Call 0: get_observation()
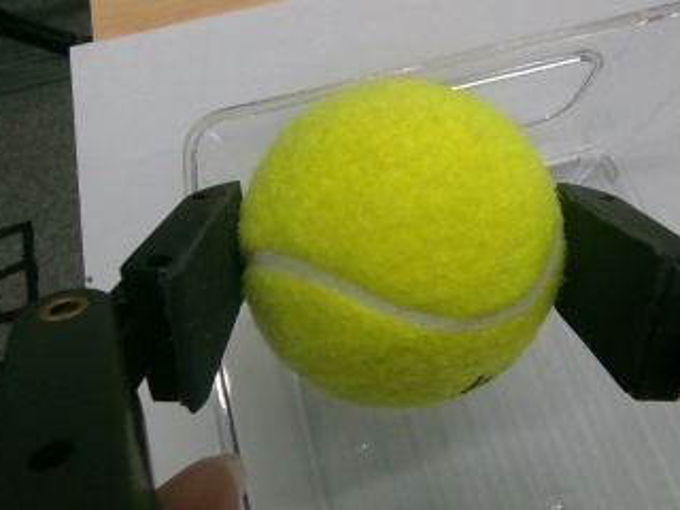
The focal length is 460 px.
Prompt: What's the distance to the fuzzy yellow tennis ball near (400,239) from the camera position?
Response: 7.7 cm.

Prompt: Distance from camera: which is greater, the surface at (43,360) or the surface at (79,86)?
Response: The surface at (79,86).

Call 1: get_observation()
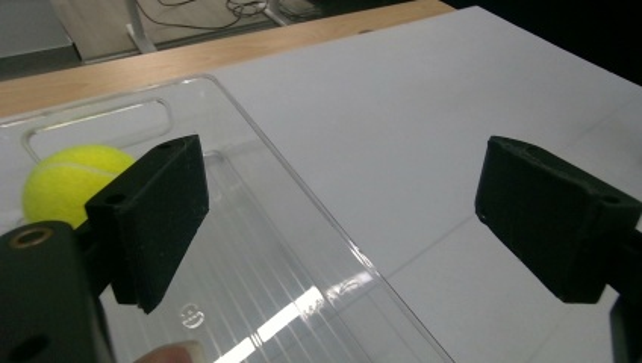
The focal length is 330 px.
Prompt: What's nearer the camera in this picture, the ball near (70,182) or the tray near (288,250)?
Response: The ball.

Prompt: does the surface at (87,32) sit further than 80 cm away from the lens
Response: Yep.

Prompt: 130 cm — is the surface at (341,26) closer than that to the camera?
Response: Yep.

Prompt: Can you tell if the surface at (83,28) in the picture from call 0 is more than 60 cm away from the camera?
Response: Yep.

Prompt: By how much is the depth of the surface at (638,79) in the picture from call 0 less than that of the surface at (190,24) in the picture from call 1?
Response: 166.5 cm.

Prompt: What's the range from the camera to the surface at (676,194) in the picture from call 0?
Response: 17.5 cm.

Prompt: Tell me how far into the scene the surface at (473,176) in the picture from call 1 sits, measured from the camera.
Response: 31.0 cm.

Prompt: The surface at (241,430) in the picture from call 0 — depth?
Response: 15.3 cm.

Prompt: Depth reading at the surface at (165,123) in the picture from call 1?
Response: 29.4 cm.

